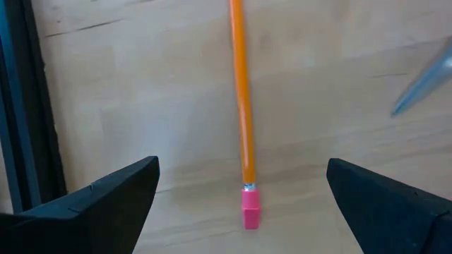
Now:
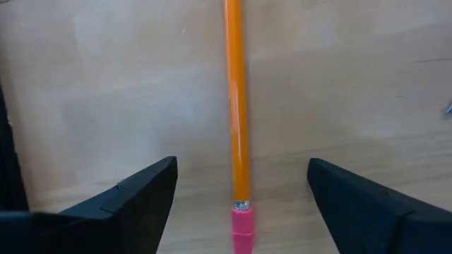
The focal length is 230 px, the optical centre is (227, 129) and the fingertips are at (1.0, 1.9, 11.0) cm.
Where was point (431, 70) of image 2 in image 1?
[381, 84]
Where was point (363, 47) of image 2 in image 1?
[334, 67]
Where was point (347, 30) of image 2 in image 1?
[322, 55]
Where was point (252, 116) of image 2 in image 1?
[255, 118]
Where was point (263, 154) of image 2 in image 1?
[265, 147]
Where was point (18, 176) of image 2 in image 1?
[61, 174]
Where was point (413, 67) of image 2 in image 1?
[369, 82]
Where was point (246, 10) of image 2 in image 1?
[249, 41]
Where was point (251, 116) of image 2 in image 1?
[254, 119]
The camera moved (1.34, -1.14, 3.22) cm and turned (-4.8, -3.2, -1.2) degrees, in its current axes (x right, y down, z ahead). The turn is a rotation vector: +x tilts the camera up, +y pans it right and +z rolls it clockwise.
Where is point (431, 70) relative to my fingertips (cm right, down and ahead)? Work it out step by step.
Match in image 1: (381, 84)
Lens distortion: small
Corrected for the turn = (381, 84) rotated by (4.8, 3.2, 1.2) degrees = (405, 65)
Parallax in x = 405 - 431 = -26 px
Pixels from centre = 405 - 227 = 178 px
Depth = (focal length · move right - pixels from centre · move ahead) / parallax = (230 · 1.34 - 178 · 3.22) / (-26) = (308.2 - 573.16) / (-26) = -264.96 / (-26) = 10.2 cm
Right of the camera ≈ 9.2 cm
Down from the camera ≈ -2.7 cm
Offset = (right, down, depth) - fingertips = (9.2, -2.7, 10.2) - (1.0, 1.9, 11.0) = (8.2, -4.6, -0.8) cm
Would closing now pinch that exact spot? no
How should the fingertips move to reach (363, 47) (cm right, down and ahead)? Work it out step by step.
Match in image 1: (334, 67)
Lens distortion: small
Corrected for the turn = (334, 67) rotated by (4.8, 3.2, 1.2) degrees = (355, 46)
Parallax in x = 355 - 363 = -8 px, too small to triangulate
Depth ≈ 9.7 cm
Right of the camera = (x - centre x) · depth / focal length = (363 - 227) · 9.7 / 230 = 5.7 cm
Down from the camera = (y - centre y) · depth / focal length = (47 - 129) · 9.7 / 230 = -3.5 cm
Offset = (right, down, depth) - fingertips = (5.7, -3.5, 9.7) - (1.0, 1.9, 11.0) = (4.7, -5.4, -1.3) cm
Would closing now pinch that exact spot? no
